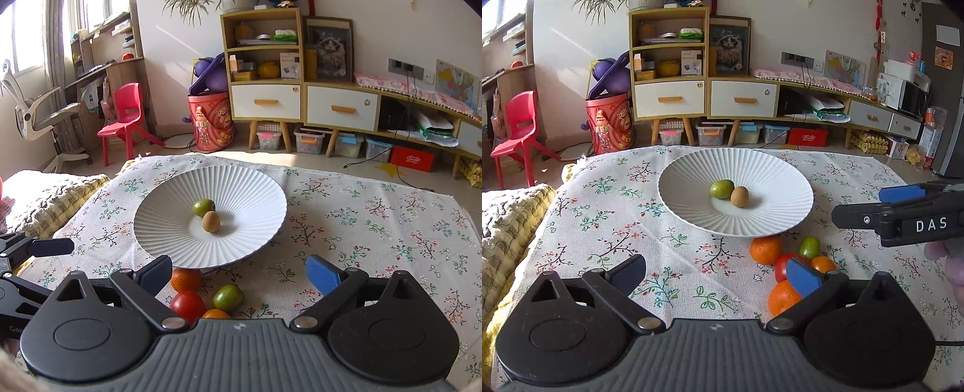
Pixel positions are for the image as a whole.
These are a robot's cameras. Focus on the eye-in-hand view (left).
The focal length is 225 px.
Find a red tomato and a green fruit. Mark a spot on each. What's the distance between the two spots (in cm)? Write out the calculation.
Red tomato: at (187, 304), depth: about 19.6 cm
Green fruit: at (203, 207), depth: about 31.6 cm
Offset in the image plane: about 9.2 cm
Depth offset = 31.6 - 19.6 = 12.0 cm
Straight-line distance = sqrt(offset in the image plane^2 + depth offset^2) = sqrt(9.2^2 + 12.0^2) = 15.1 cm
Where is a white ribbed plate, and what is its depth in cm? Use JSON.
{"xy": [253, 193], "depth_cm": 33.3}
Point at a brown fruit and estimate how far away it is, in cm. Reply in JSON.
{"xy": [211, 221], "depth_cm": 29.1}
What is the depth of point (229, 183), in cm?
35.7
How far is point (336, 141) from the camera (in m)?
1.093
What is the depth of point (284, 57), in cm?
98.3
